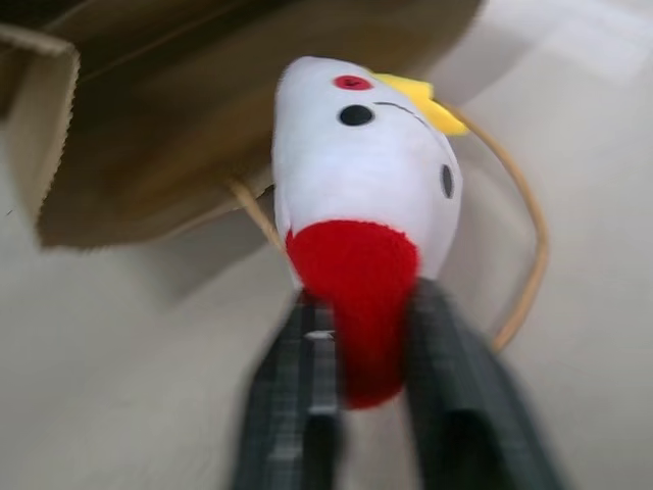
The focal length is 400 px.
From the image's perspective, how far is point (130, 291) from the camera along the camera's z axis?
0.147 metres

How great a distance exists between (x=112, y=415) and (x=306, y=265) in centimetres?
8.8

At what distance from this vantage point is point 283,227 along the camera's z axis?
0.096 m

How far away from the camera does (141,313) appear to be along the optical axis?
0.464 ft

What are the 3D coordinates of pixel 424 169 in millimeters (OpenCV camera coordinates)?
(26, -19, 99)

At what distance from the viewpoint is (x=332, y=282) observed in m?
0.080

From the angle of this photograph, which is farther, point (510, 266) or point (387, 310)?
point (510, 266)

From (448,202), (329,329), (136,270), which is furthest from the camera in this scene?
(136,270)

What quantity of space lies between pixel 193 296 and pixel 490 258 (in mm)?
104

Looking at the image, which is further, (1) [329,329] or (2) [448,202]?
(2) [448,202]

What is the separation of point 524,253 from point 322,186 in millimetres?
85

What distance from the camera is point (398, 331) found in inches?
3.13

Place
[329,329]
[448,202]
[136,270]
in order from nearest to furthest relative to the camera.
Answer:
[329,329]
[448,202]
[136,270]

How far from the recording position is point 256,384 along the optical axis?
2.66 inches

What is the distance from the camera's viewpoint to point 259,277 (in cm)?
14.3

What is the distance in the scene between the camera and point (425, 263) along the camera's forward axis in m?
0.089

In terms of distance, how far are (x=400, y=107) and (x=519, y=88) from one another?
102 mm

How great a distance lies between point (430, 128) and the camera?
0.113 m

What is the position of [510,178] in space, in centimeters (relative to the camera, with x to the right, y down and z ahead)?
(7.2, -2.6, 15.2)

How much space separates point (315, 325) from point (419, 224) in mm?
32

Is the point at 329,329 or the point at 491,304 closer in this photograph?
the point at 329,329

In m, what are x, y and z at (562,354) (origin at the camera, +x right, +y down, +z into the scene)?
(0.072, 0.032, 0.117)

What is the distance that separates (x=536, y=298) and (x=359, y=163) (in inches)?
3.12
